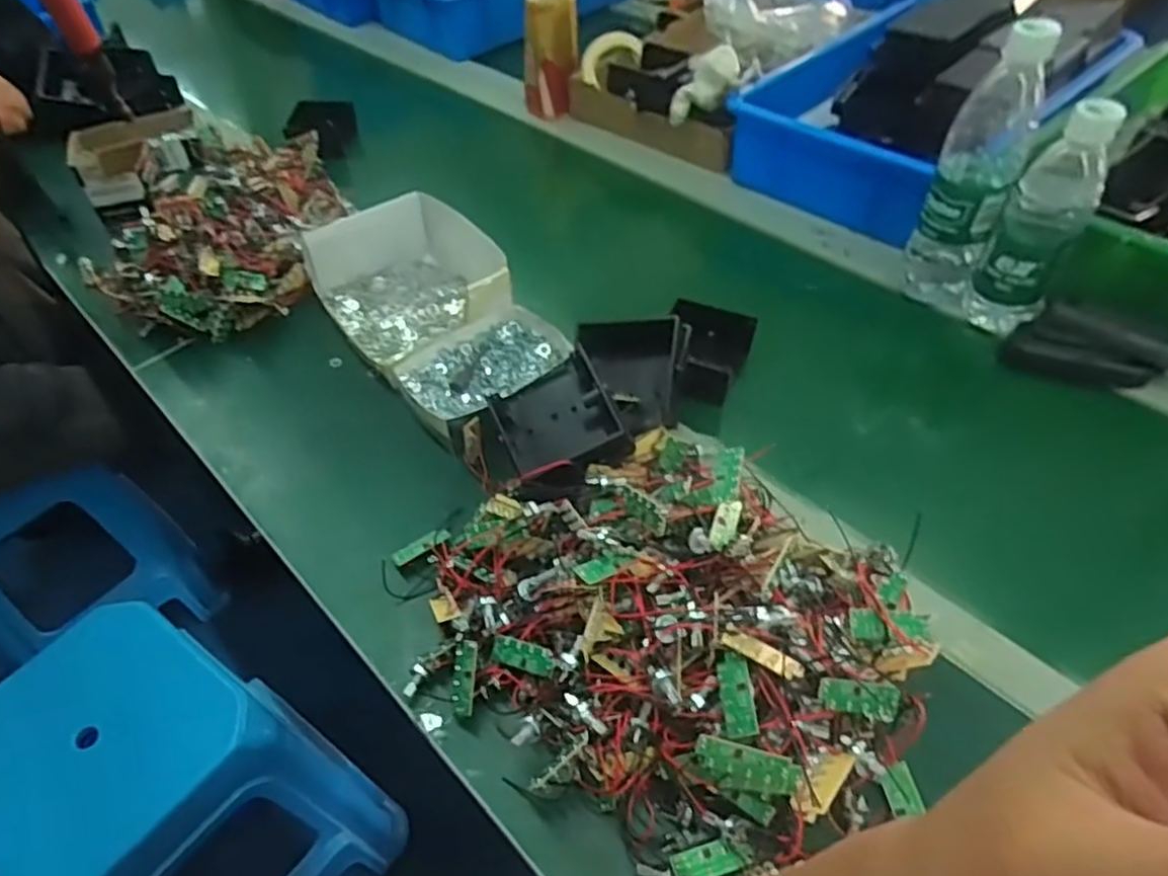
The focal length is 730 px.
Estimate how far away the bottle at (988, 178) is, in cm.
64.6
